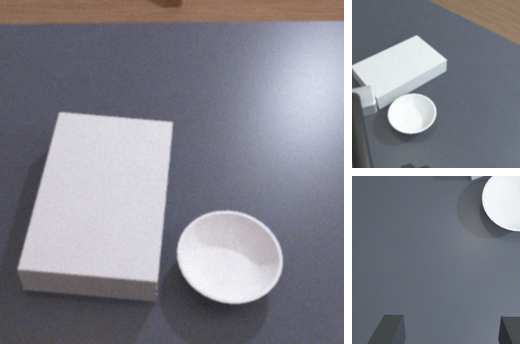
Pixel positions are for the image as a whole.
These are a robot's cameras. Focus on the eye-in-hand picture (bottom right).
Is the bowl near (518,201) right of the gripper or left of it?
My answer: right.

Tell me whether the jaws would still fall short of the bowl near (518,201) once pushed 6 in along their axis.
Yep

